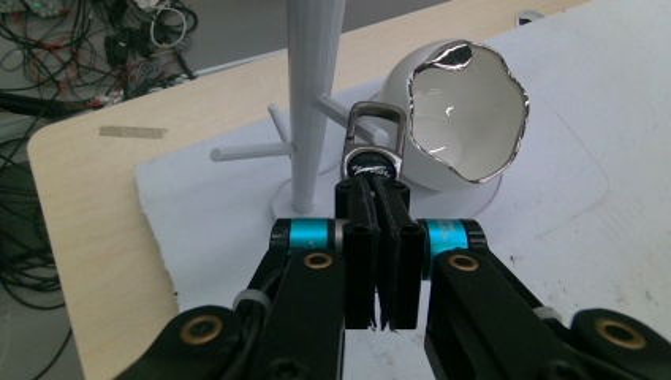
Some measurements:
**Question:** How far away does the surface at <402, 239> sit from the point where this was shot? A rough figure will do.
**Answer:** 8 cm

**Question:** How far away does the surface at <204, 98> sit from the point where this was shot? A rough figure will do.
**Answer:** 39 cm

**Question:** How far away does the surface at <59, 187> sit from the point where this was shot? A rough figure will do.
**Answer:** 33 cm

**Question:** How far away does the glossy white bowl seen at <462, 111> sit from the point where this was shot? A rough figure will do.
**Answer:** 35 cm

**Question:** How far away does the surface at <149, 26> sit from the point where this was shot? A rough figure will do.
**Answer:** 116 cm

